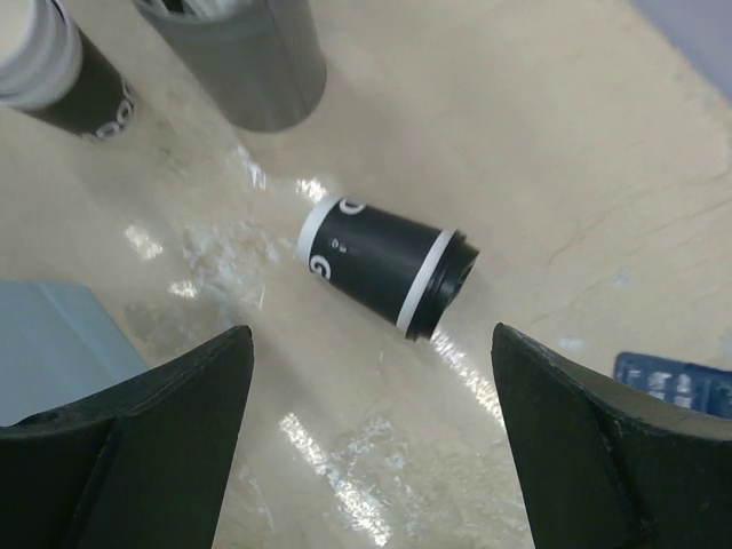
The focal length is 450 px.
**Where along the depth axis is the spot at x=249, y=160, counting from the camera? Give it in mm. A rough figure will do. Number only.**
400

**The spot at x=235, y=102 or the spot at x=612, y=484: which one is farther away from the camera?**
spot at x=235, y=102

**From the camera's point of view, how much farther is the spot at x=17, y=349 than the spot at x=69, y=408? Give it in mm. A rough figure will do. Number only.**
194

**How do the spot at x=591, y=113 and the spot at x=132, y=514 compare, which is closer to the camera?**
spot at x=132, y=514

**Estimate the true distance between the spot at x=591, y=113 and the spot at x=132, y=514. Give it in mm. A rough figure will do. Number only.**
438

